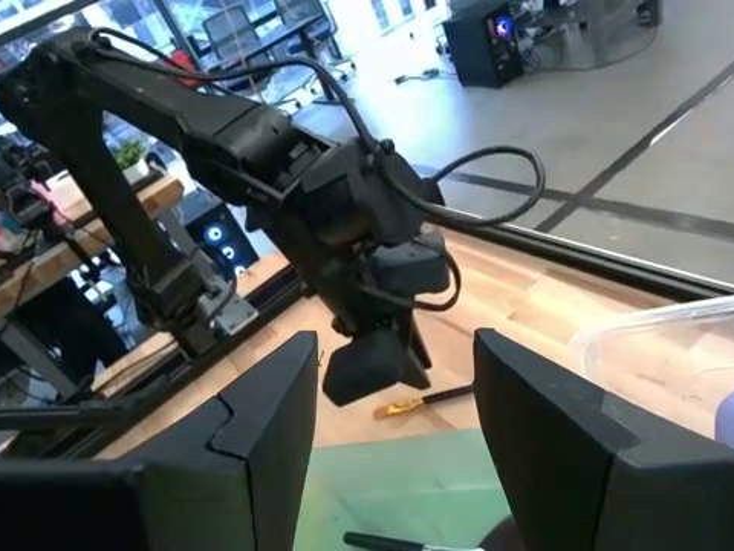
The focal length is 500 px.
Prompt: Compute the depth of the spot at pixel (346, 55) in camera coordinates.
A: 10.13 m
B: 4.95 m
Response: B: 4.95 m

Prompt: Tell me the distance between the camera and the spot at pixel (546, 181).
A: 0.50 m
B: 1.39 m
C: 2.31 m
D: 0.84 m
Response: C: 2.31 m

Prompt: I'd like the distance from the camera to the spot at pixel (568, 213).
A: 0.57 m
B: 1.09 m
C: 3.92 m
D: 2.06 m
Response: D: 2.06 m

Prompt: Along the viewing direction, how far away is the spot at pixel (724, 72)?
A: 2.45 m
B: 4.47 m
Response: A: 2.45 m

Prompt: The spot at pixel (699, 101) is how far from the camera?
A: 1.63 m
B: 3.32 m
C: 4.74 m
D: 2.32 m
Response: D: 2.32 m

Prompt: Along the viewing direction, how far away is the spot at pixel (623, 126)?
A: 2.42 m
B: 0.40 m
C: 1.33 m
D: 0.73 m
Response: A: 2.42 m

Prompt: Straight-line distance, the spot at pixel (568, 213) to the spot at pixel (546, 181)?
A: 0.48 m
B: 0.31 m
Response: B: 0.31 m

Prompt: what's the real distance the spot at pixel (699, 101) to the spot at pixel (623, 126)
A: 0.33 m
B: 0.16 m
Response: A: 0.33 m

